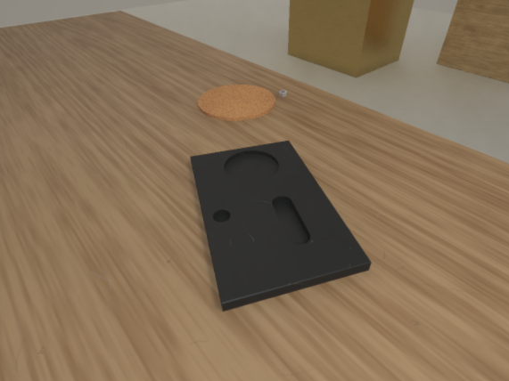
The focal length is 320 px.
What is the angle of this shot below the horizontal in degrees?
40
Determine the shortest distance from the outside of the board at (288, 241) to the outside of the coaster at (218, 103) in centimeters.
7
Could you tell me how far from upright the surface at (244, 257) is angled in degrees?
90
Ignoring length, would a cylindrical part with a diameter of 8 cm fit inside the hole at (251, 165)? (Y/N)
N
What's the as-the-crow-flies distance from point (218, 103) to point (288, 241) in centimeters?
24
